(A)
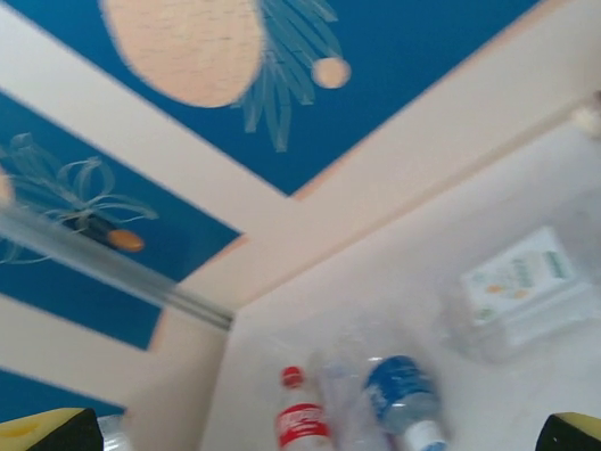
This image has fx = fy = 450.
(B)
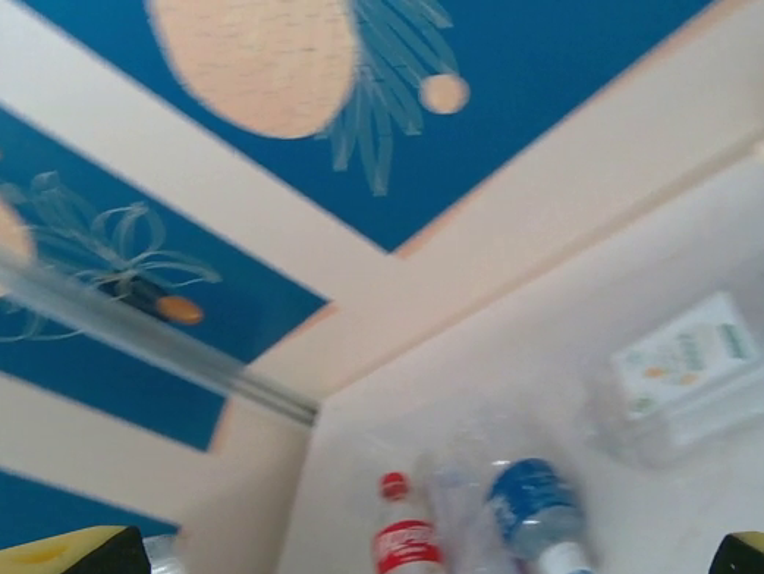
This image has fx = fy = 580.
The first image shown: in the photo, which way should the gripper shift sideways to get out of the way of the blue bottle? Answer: left
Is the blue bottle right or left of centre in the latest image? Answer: right
